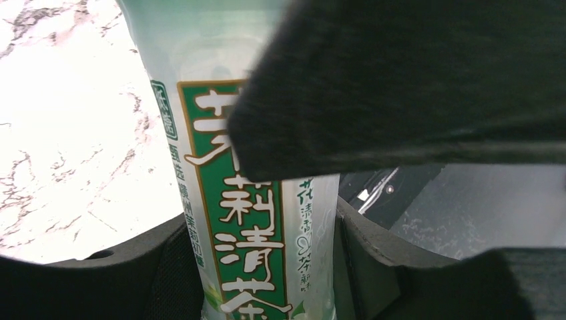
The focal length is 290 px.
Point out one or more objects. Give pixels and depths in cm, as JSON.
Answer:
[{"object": "single green-label bottle", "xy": [253, 253], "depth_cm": 8.0}]

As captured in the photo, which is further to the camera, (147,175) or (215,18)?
(147,175)

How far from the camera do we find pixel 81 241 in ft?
0.886

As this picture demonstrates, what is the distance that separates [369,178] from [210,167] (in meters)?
0.357

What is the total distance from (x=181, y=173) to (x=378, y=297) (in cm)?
5.5

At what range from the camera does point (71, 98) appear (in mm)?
259

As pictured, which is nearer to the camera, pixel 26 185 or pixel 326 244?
pixel 326 244

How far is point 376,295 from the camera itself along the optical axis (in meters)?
0.067

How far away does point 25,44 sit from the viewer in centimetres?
24.4

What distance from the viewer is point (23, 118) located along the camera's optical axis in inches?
9.72

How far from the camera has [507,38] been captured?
0.031m

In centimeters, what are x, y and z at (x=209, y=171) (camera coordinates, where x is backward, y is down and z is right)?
(-6.8, 0.2, -1.8)

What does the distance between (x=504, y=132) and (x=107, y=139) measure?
30.9 cm

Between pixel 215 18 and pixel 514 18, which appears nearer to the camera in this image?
pixel 514 18

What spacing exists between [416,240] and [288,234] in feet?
1.396

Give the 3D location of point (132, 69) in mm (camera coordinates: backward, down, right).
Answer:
(-277, -91, -148)

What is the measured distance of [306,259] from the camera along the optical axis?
0.085 metres

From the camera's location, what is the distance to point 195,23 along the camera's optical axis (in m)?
0.053
